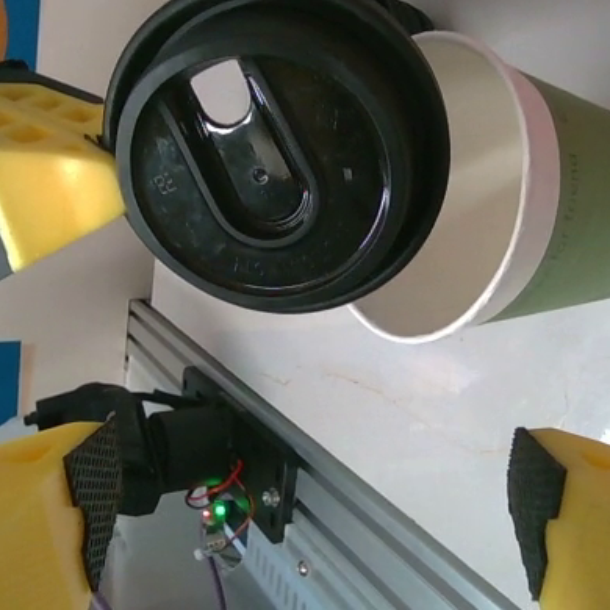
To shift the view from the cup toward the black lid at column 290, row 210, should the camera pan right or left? left
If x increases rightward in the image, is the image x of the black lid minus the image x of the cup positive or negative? negative
